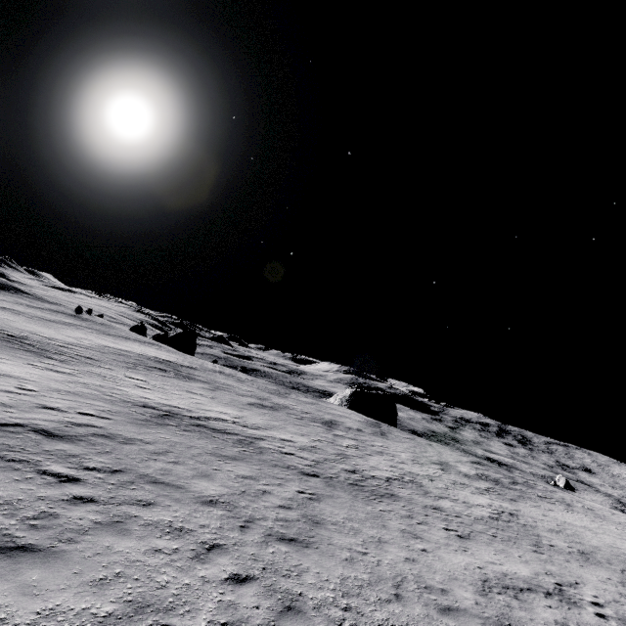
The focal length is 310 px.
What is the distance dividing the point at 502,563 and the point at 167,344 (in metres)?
76.2

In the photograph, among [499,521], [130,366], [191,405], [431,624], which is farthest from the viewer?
[130,366]

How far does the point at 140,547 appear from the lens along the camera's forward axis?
636 centimetres

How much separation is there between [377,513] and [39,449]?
11.7m

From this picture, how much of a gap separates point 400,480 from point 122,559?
16.9 metres

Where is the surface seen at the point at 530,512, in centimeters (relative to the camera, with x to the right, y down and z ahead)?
(1473, 1347, 2119)

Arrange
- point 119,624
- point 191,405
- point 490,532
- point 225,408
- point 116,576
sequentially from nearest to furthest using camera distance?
point 119,624
point 116,576
point 490,532
point 191,405
point 225,408

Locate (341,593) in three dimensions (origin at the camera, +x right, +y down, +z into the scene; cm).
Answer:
(64, 623, 696)

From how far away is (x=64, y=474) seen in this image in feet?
26.6

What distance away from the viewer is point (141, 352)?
4238 cm

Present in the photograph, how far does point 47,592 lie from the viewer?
4.74 metres

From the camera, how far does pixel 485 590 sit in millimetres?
9172

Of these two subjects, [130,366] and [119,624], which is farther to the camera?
[130,366]

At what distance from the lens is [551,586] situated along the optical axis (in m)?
10.9

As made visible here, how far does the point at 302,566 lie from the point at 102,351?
33.4m

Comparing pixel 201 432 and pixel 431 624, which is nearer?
pixel 431 624

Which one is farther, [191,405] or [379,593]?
[191,405]

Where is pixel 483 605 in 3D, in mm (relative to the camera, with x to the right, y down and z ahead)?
(4524, 7765, 8297)

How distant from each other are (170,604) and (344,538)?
5.84 m

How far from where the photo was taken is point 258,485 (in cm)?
1147

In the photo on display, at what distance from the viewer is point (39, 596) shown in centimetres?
464

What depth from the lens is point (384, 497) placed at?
14.9m

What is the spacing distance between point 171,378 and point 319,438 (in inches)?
632
